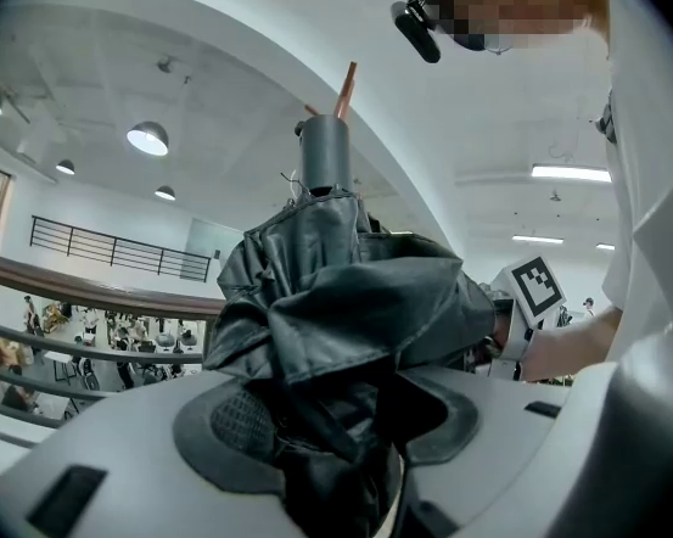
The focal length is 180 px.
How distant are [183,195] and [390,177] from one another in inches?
210.11

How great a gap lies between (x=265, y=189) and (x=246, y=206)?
99.9cm

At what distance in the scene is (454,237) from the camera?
335.8 centimetres

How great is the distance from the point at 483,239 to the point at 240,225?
25.594ft

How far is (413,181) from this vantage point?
1583 millimetres

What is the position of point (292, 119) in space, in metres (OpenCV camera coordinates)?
(-0.704, -2.486, 2.502)

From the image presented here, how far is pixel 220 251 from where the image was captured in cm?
543.1

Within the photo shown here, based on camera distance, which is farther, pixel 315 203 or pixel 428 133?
pixel 428 133

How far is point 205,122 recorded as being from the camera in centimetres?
237.8

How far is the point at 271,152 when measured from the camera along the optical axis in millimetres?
3371

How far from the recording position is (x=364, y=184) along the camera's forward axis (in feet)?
12.240

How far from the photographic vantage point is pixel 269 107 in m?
2.238

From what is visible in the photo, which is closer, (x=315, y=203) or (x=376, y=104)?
(x=315, y=203)

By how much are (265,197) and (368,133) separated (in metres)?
5.084

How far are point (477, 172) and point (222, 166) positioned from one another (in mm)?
5654

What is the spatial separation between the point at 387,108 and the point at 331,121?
5.770 ft

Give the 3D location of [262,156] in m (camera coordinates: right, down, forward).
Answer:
(-1.625, -2.508, 3.508)

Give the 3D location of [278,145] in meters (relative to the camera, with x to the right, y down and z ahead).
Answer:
(-1.143, -2.471, 3.143)

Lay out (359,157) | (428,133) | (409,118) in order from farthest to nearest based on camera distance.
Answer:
(359,157) → (428,133) → (409,118)

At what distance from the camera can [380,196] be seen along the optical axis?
4.073 m

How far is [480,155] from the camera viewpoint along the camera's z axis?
2211mm

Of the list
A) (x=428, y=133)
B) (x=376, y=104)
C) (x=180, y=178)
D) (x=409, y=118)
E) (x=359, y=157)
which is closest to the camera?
(x=376, y=104)

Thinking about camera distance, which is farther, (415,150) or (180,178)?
(180,178)
